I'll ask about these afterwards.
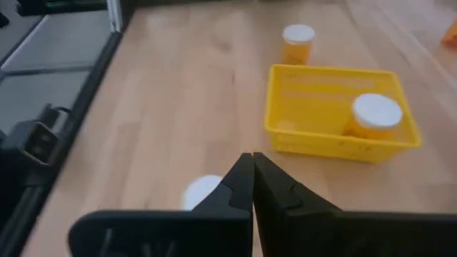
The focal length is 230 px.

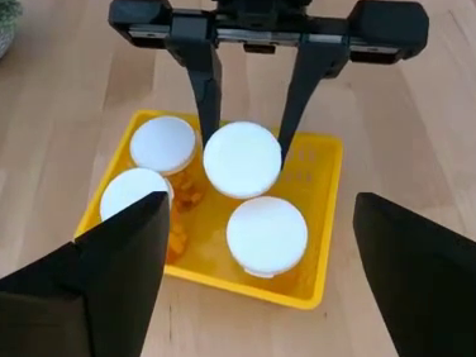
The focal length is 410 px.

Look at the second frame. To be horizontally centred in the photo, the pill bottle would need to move right.
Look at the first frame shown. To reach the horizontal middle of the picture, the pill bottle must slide left.
